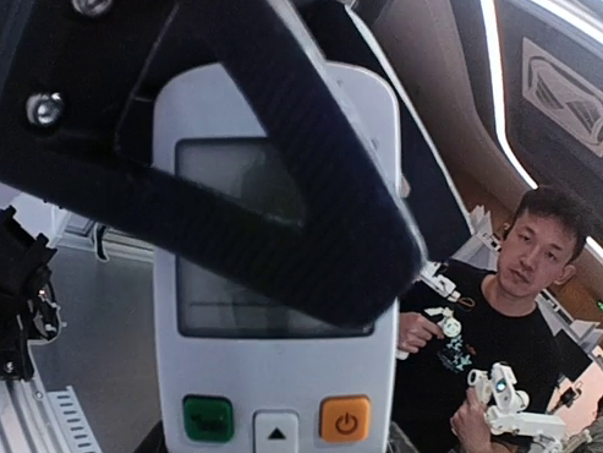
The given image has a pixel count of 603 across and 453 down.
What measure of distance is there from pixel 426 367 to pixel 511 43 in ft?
8.751

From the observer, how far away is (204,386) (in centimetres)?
6.9

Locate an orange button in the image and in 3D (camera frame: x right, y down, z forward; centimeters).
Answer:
[345, 419], at (0.9, 3.6, 7.2)

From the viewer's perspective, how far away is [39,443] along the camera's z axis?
13.26 inches

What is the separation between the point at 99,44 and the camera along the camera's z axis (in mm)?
58

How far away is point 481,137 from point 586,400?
9.122ft

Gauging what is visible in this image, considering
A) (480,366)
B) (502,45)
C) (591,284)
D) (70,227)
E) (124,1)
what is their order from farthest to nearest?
(591,284), (502,45), (480,366), (70,227), (124,1)

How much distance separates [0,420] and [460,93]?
13.065ft

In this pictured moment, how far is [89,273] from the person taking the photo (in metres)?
0.634

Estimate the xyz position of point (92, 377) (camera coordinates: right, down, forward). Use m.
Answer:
(-0.269, 0.197, 0.470)

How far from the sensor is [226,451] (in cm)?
7.0

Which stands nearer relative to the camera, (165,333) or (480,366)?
(165,333)

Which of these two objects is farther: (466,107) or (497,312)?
(466,107)

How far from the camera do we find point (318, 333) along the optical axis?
71 millimetres

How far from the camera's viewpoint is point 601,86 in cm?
224.5

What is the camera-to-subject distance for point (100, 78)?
0.202ft

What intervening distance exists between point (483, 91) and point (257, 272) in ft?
12.421

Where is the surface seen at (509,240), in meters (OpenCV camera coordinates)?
(0.487, 0.032, 0.897)
